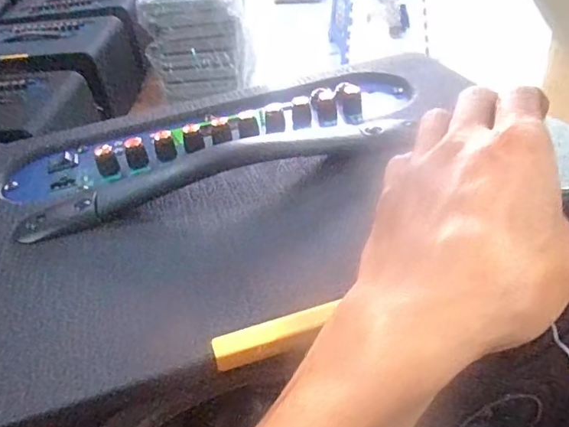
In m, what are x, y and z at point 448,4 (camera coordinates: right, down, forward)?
(0.477, -0.608, 1.479)

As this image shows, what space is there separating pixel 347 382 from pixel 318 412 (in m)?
0.014

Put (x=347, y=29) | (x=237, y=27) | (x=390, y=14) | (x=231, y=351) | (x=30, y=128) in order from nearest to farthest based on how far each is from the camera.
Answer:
(x=231, y=351)
(x=30, y=128)
(x=237, y=27)
(x=347, y=29)
(x=390, y=14)

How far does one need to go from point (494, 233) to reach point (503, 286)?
20mm

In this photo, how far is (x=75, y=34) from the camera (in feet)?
4.477

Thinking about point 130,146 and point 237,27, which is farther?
point 237,27

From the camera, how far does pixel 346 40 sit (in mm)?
1577

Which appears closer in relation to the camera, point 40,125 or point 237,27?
point 40,125

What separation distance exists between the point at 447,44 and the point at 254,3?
904mm

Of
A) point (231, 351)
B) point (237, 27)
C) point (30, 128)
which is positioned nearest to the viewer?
point (231, 351)

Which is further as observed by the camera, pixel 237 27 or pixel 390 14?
pixel 390 14

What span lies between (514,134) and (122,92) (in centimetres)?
144.4

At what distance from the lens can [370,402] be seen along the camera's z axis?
159mm

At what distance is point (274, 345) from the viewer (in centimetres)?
20.9

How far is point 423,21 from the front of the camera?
1.538m

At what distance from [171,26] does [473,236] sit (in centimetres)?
138.1

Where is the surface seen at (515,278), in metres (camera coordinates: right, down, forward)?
(0.076, 0.021, 0.166)

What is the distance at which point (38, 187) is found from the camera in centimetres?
33.3

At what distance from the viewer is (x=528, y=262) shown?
169 millimetres

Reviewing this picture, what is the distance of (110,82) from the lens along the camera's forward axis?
1.430m

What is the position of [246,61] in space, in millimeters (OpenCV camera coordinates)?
(-109, -438, 1454)

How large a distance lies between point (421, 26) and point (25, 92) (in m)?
1.125

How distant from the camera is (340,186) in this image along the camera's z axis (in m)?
0.292
